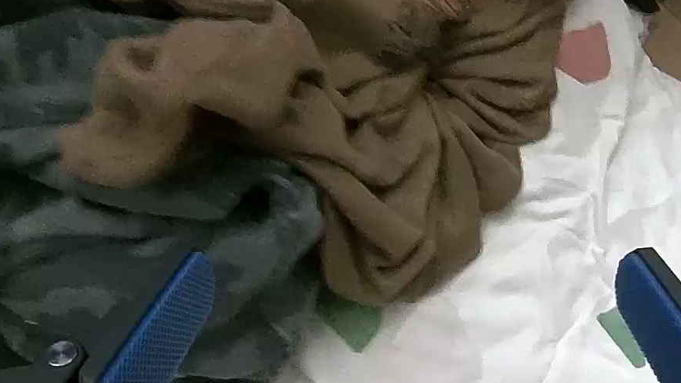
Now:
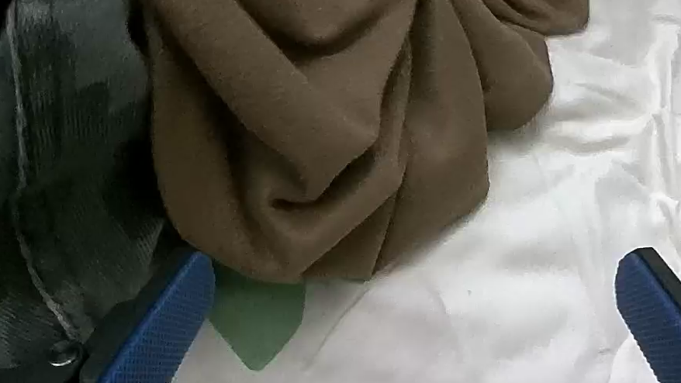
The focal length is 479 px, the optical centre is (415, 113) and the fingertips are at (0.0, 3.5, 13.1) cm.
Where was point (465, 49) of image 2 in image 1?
[467, 168]
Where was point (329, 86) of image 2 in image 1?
[400, 210]
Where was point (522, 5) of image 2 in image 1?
[504, 129]
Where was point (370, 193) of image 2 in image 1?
[420, 258]
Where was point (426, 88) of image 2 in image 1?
[446, 194]
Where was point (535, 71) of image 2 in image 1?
[511, 175]
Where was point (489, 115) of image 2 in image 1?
[481, 204]
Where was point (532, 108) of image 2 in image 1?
[509, 197]
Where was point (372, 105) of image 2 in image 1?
[421, 216]
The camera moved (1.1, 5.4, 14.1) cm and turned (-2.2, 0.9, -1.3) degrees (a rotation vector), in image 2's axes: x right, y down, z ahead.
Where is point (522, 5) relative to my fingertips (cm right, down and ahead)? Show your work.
Match in image 1: (504, 129)
Lens distortion: small
Without the rotation = (504, 129) rotated by (2.2, -0.9, 1.3) degrees = (496, 113)
Shift in y = 113 - 5 = 108 px
Pixels from centre = 113 - 113 = 0 px
Depth = (focal length × move down - pixels from centre × move ahead) / shift = (479 × 5.4 - 0 × 14.1) / 108 = (2586.6 - 0) / 108 = 2586.6 / 108 = 23.9 cm
Right of the camera ≈ 5.5 cm
Down from the camera ≈ -5.6 cm
From the fingertips = (right, down, depth) - fingertips = (5.5, -5.6, 23.9) - (0.0, 3.5, 13.1) = (5.5, -9.1, 10.8) cm
Is that point where the fingertips would close? no
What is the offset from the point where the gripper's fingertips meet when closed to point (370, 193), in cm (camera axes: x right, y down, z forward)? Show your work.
Match in image 1: (420, 258)
Lens distortion: too large to triangulate
Depth by eye ≈ 15.4 cm
Right of the camera = (x - centre x) × depth / focal length = (370 - 415) × 15.4 / 479 = -1.4 cm
Down from the camera = (y - centre y) × depth / focal length = (193 - 113) × 15.4 / 479 = 2.6 cm
From the fingertips = (right, down, depth) - fingertips = (-1.4, 2.6, 15.4) - (0.0, 3.5, 13.1) = (-1.4, -0.9, 2.3) cm
Is that point where the fingertips would close? no
